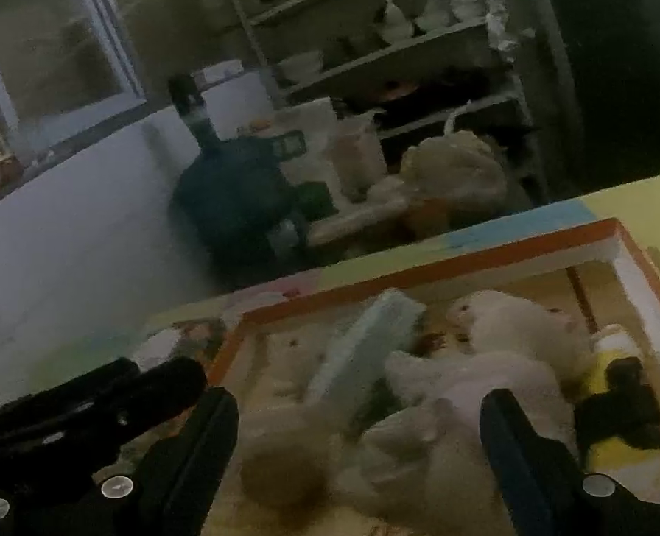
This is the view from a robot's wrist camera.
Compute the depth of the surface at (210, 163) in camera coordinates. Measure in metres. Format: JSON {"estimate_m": 1.031}
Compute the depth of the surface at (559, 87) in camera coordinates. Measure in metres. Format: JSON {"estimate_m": 1.639}
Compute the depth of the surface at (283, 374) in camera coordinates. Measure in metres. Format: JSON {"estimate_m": 0.279}
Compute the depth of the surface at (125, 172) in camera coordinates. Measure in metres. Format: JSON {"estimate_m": 0.935}
